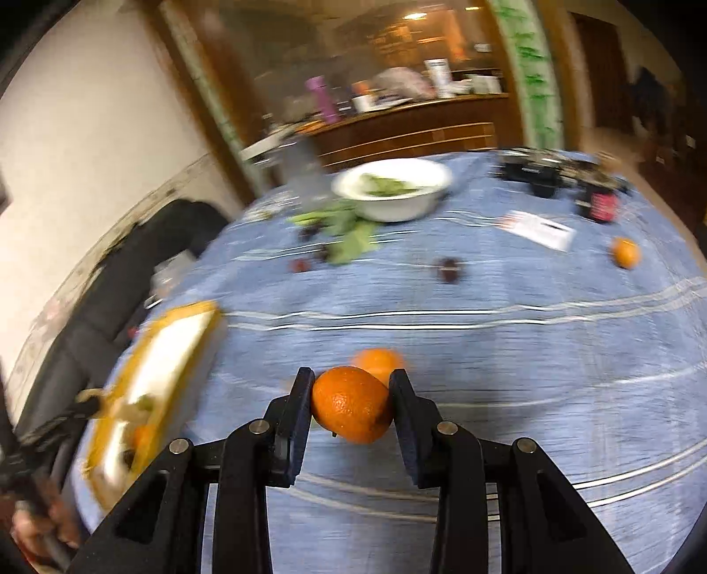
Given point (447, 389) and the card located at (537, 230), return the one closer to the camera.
point (447, 389)
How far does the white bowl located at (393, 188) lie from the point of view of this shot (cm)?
around 35.4 cm
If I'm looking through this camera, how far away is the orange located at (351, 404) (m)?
around 0.095 m
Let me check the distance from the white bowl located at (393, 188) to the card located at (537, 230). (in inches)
around 8.0 in
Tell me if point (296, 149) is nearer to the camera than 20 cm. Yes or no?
no
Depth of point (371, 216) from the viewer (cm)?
around 35.2 cm
